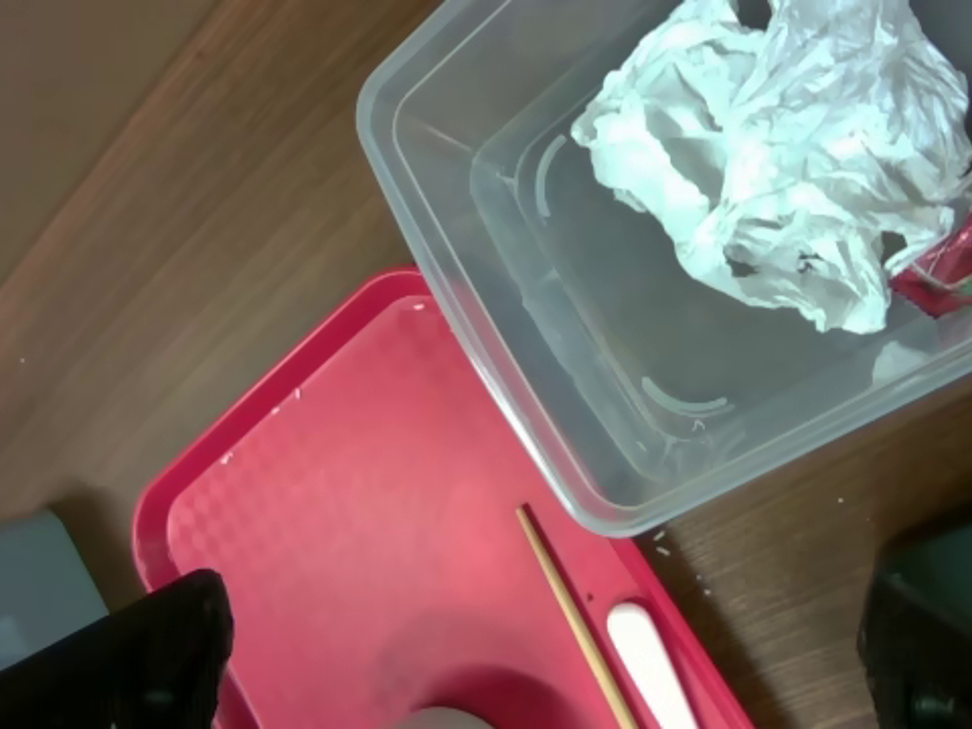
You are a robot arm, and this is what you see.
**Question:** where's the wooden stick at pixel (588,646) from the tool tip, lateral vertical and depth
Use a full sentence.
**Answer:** In gripper coordinates, the offset from the fingertips to the wooden stick at pixel (588,646) is 2.0 cm to the right, 18.8 cm down and 16.2 cm forward.

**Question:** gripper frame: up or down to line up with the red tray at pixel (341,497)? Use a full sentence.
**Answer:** To aim directly at the red tray at pixel (341,497), the end effector must shift, in its own frame, down.

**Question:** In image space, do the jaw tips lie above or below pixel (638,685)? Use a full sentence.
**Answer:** In the 2D image, the jaw tips are above pixel (638,685).

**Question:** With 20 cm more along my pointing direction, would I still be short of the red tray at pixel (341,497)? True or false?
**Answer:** true

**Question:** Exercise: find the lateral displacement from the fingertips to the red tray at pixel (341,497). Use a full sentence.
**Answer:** Relative to the jaws, the side-to-side position of the red tray at pixel (341,497) is 11.8 cm to the left.

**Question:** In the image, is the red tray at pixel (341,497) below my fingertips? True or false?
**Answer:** False.

